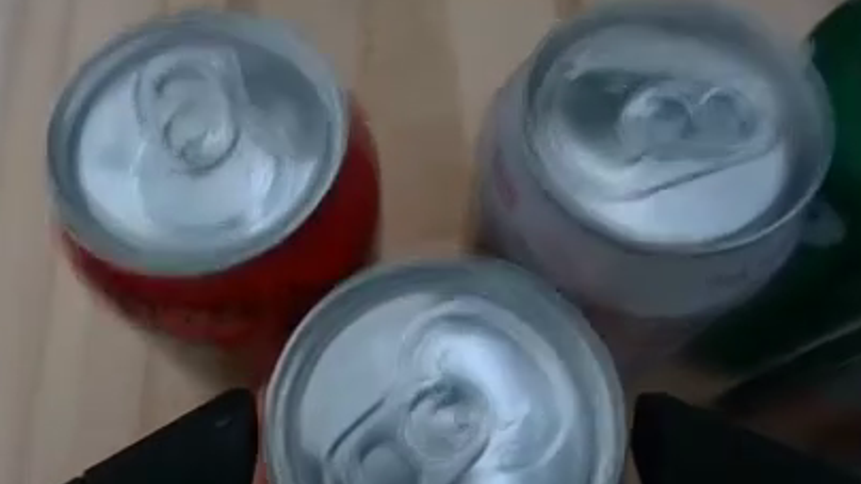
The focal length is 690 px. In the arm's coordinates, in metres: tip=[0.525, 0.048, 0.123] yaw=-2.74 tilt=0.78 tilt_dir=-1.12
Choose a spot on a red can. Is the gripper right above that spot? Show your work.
Red can: at (437, 448)
Spot straight below the gripper: (455, 428)
Gap right in the picture ≈ -0.003 m
Gap up in the picture ≈ -0.004 m
Picture right, in the arm's axes = (cos(yaw), sin(yaw)) = (cos(-2.74), sin(-2.74)) = (-0.920, -0.391)
Picture up, in the arm's axes = (-sin(yaw), cos(yaw)) = (0.391, -0.920)
Move = gap right · picture right + gap up · picture up = -0.003 · (-0.920, -0.391) + (-0.004) · (0.391, -0.920) = (0.001, 0.005) m
Goal = tip + move = (0.525, 0.048) + (0.001, 0.005) = (0.526, 0.053) m
Length of the move = √(0.001² + 0.005²) = 0.005 m
Lined up (within 0.02 m)? 0.005 < 0.02, so yes
